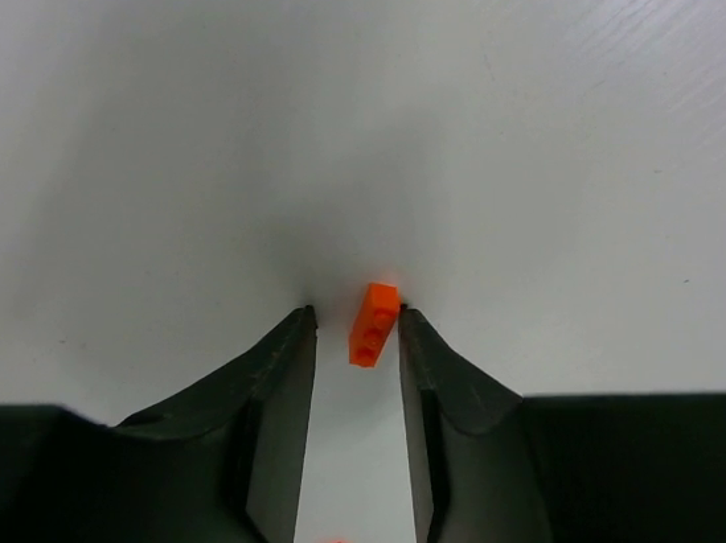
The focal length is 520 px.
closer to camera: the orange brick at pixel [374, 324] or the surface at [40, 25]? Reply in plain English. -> In the depth comparison of the orange brick at pixel [374, 324] and the surface at [40, 25], the closer one is the surface at [40, 25].
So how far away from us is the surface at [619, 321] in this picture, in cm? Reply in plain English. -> The surface at [619, 321] has a depth from the camera of 15.6cm.
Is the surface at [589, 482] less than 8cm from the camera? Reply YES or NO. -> YES
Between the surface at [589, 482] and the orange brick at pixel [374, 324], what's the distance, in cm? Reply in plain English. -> As the crow flies, the surface at [589, 482] to the orange brick at pixel [374, 324] is 11.1cm.
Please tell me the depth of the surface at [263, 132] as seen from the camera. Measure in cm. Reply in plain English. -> From where the picture was taken, the surface at [263, 132] is about 11.6cm away.
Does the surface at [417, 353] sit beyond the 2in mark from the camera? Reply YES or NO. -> YES
